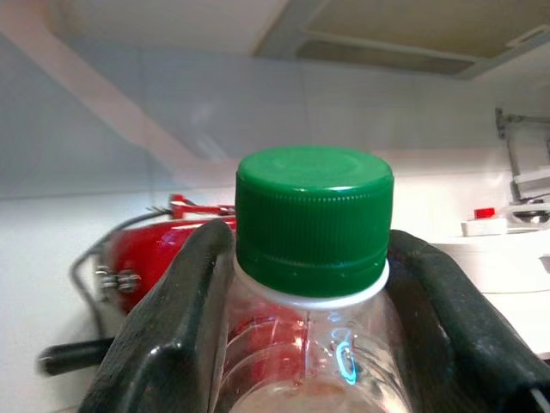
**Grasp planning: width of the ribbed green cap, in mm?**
30 millimeters, roughly.

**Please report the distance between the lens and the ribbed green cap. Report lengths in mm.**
The camera is 59 millimeters from the ribbed green cap.

